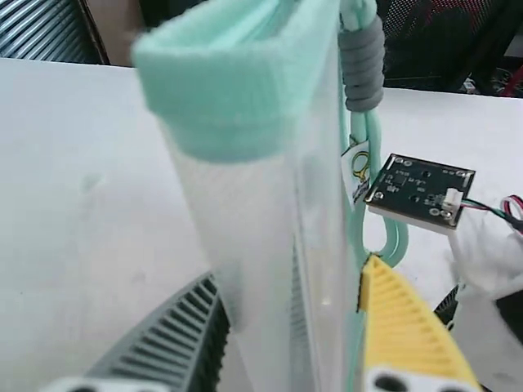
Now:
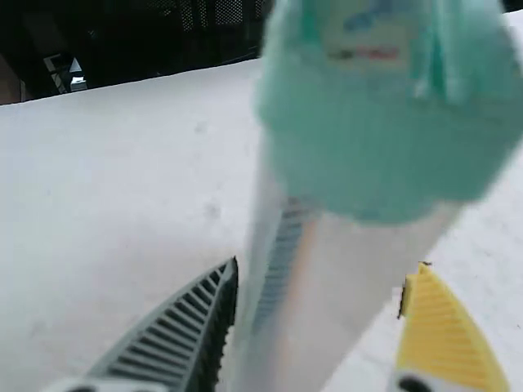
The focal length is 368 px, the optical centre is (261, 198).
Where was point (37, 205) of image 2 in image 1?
[161, 164]
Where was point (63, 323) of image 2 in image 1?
[160, 279]
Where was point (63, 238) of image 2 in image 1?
[177, 201]
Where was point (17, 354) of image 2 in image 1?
[115, 292]
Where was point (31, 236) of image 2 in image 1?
[150, 190]
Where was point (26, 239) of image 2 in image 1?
[146, 192]
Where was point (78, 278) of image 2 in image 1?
[181, 243]
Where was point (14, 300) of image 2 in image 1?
[123, 242]
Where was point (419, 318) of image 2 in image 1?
on the gripper
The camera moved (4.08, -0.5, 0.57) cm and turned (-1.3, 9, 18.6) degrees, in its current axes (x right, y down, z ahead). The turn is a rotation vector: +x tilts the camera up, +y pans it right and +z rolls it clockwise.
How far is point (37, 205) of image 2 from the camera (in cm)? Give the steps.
In image 1: (161, 164)
Lens distortion: small
With the camera's turn undone = (161, 164) rotated by (1.3, -9, -18.6) degrees = (89, 199)
Disparity in x = 89 - 37 = 52 px
Pixels from centre = 89 - 261 = -172 px
Depth = (focal length · move right - pixels from centre · move ahead) / disparity = (368 · 4.08 - (-172) · 0.57) / 52 = (1501.44 - (-98.04)) / 52 = 1599.48 / 52 = 30.8 cm
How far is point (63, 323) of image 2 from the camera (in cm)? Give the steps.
In image 1: (160, 279)
Lens distortion: small
With the camera's turn undone = (160, 279) rotated by (1.3, -9, -18.6) degrees = (128, 313)
Disparity in x = 128 - 63 = 65 px
Pixels from centre = 128 - 261 = -133 px
Depth = (focal length · move right - pixels from centre · move ahead) / disparity = (368 · 4.08 - (-133) · 0.57) / 65 = (1501.44 - (-75.81)) / 65 = 1577.25 / 65 = 24.3 cm
